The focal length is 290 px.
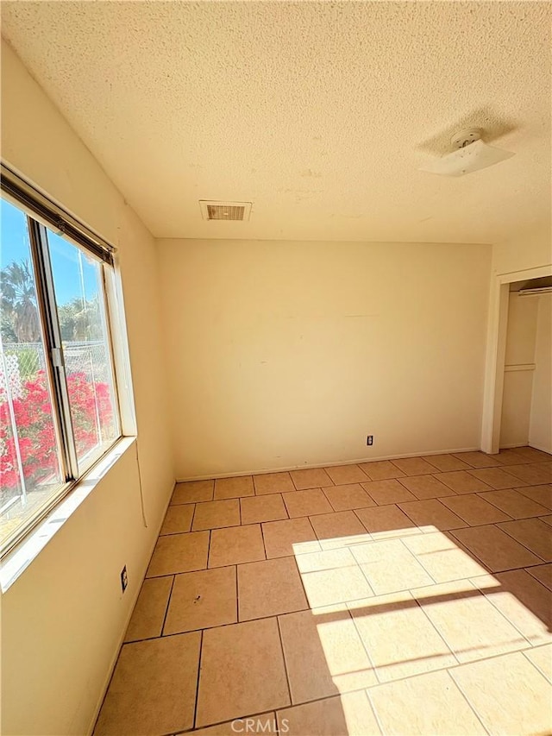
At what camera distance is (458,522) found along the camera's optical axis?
2.25 meters

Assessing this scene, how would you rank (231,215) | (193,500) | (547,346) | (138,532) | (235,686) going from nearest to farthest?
(235,686) → (138,532) → (231,215) → (193,500) → (547,346)

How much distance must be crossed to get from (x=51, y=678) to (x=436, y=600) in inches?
70.8

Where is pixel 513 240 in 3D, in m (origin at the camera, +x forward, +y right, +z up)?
(2.95, 2.44, 1.31)

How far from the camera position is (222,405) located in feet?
9.67

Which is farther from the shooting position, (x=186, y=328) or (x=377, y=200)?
(x=186, y=328)

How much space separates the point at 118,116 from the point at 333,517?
278 centimetres

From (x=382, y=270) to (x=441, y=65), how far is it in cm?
214

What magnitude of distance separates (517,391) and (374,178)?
10.7 feet

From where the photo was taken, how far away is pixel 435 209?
85.5 inches

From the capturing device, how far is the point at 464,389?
3379 millimetres

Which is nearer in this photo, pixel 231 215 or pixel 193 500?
pixel 231 215

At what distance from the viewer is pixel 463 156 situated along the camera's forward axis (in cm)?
126

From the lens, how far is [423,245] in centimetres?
305

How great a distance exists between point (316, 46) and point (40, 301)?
4.13 ft

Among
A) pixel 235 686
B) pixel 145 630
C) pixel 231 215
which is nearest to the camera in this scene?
pixel 235 686

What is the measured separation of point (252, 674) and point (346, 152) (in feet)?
8.16

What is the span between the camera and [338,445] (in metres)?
3.20

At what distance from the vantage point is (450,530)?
2174mm

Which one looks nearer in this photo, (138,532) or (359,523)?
(138,532)

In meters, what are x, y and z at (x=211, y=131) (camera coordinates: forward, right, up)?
(1.26, -0.28, 1.04)

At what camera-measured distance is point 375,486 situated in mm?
2801

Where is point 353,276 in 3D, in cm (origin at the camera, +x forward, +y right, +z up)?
(297, 80, 95)
